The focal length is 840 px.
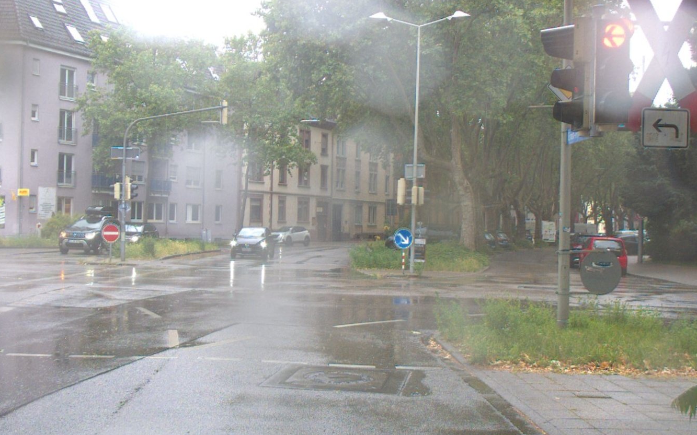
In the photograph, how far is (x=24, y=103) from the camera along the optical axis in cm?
5194

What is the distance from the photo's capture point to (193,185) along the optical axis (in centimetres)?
6722

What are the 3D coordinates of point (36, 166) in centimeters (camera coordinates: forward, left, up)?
(5298, 1991, 309)

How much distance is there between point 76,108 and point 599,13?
52.9m

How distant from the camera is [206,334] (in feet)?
35.3

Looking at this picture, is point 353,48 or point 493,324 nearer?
point 493,324

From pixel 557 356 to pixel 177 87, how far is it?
1939 inches

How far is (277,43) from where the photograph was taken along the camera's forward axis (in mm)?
35313

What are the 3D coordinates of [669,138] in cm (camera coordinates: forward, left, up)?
(714, -265, 63)

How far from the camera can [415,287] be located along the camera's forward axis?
1093 inches

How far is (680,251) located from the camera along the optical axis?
4785 centimetres

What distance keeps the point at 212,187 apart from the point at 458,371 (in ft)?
202

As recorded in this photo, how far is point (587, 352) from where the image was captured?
9.66 metres

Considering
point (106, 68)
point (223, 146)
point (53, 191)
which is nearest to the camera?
point (53, 191)

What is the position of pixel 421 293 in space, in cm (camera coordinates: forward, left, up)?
(2769, -237, -236)

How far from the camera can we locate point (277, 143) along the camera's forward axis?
222 ft

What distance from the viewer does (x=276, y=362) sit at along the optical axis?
9025mm

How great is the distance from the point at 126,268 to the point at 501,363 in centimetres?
2237

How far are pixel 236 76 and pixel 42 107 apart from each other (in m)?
15.4

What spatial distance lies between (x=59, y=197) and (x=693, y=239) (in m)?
38.5

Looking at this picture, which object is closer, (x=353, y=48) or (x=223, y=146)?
(x=353, y=48)

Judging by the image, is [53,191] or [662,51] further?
[53,191]

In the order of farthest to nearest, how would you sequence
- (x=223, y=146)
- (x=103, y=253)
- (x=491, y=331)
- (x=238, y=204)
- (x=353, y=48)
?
(x=238, y=204), (x=223, y=146), (x=353, y=48), (x=103, y=253), (x=491, y=331)
